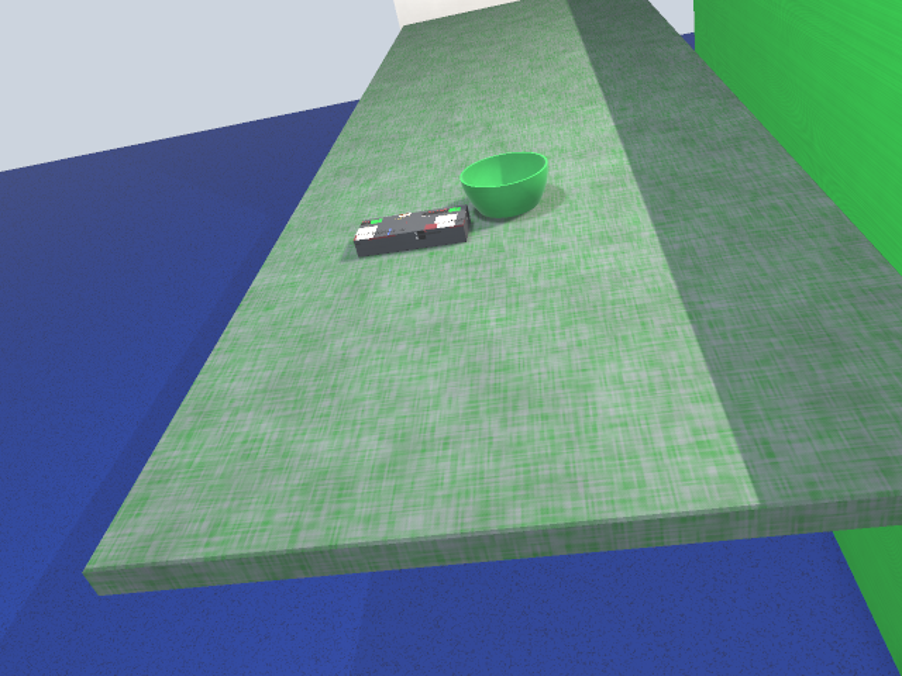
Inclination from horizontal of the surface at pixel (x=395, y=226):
1°
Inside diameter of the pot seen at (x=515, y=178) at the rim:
10 centimeters
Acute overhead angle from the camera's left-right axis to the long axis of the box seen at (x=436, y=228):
6°
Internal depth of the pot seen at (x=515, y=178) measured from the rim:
4 centimeters
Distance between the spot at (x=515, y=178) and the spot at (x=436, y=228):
16 centimeters
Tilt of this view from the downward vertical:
58°
